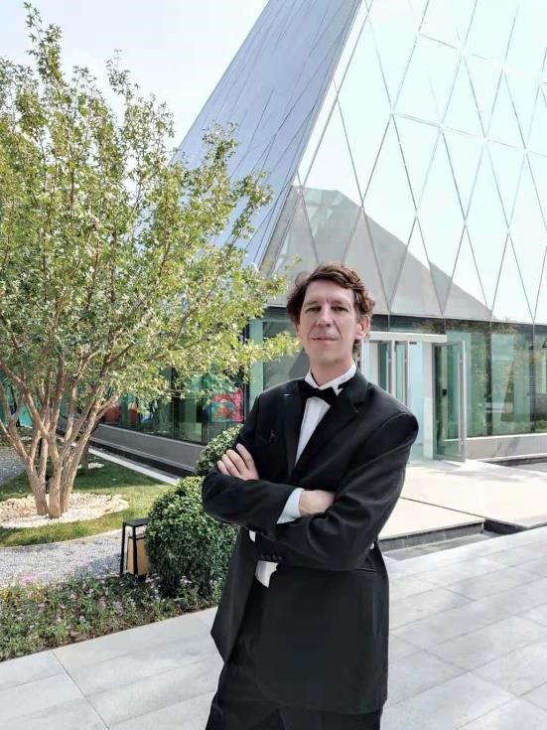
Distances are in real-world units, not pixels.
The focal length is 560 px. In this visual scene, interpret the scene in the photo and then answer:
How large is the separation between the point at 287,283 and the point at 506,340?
7.64m

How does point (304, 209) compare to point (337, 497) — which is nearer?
point (337, 497)

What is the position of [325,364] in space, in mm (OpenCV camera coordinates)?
(166, -3, 1804)

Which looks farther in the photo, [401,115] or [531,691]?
[401,115]

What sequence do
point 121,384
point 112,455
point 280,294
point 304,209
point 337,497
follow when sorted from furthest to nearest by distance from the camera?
point 112,455 > point 304,209 > point 280,294 > point 121,384 > point 337,497

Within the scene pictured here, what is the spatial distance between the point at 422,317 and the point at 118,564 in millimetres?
9063

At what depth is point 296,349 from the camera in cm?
898

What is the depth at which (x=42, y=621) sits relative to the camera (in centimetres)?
412

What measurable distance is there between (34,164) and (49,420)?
11.4 feet

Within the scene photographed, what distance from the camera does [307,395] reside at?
188 centimetres

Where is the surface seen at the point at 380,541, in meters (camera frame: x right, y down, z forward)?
(1.17, 1.93, 6.12)

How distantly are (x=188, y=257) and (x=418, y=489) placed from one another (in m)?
5.48

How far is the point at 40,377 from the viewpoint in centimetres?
759

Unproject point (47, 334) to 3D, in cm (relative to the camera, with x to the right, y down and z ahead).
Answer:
(-256, -35, 632)

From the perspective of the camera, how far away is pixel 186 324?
7.33 m

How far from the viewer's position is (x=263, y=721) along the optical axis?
1.86 m

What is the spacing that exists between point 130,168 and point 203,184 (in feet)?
2.99

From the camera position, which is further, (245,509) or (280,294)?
(280,294)

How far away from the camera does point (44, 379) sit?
7621mm

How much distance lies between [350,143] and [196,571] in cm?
1001

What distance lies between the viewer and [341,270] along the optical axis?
182cm

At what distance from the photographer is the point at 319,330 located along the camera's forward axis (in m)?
1.76

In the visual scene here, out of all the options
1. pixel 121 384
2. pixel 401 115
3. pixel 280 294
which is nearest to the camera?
pixel 121 384
